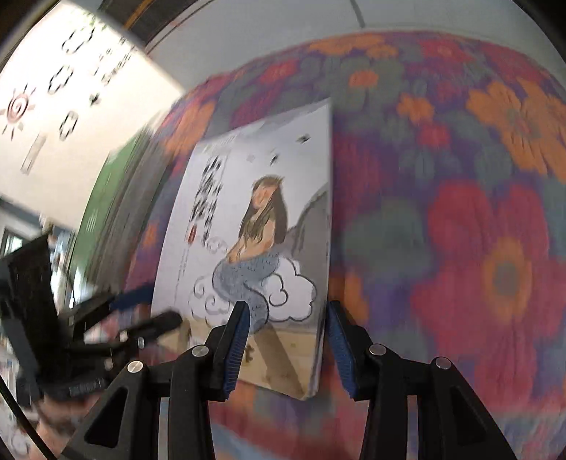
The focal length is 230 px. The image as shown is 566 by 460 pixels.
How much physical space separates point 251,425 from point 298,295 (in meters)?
0.100

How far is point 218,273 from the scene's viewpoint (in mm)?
165

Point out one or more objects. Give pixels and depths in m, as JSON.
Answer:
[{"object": "book", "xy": [253, 218], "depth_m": 0.170}]

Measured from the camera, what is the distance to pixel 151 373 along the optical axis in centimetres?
6.1

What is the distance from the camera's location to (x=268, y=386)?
0.116m

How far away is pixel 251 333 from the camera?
0.135m

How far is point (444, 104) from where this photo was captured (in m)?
0.134

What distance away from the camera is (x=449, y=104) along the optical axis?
0.435ft

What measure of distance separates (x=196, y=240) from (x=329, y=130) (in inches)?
5.84

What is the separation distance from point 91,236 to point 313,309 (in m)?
0.287

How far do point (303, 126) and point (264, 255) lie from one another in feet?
0.401

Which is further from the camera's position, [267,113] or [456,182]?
[267,113]

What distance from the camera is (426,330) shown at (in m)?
0.092

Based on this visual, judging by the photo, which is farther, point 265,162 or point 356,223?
point 265,162

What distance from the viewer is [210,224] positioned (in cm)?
19.0

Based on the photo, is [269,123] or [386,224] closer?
[386,224]

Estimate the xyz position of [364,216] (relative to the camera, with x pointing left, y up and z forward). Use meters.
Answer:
(-0.051, 0.009, 0.133)

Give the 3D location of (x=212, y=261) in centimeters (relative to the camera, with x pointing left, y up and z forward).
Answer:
(5.6, -2.5, 17.2)
